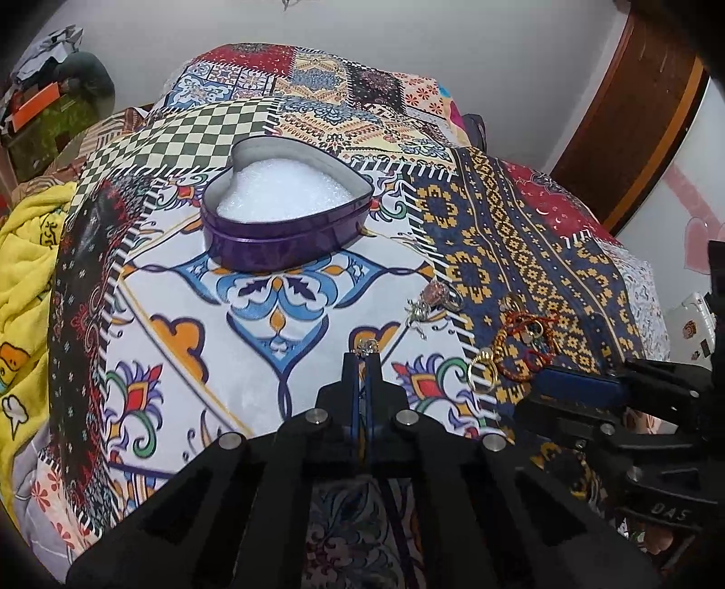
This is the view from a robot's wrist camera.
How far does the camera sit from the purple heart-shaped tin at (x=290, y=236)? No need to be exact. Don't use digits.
Five inches
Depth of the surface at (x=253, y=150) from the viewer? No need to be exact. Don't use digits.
Seven inches
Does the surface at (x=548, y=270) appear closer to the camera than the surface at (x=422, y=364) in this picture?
No
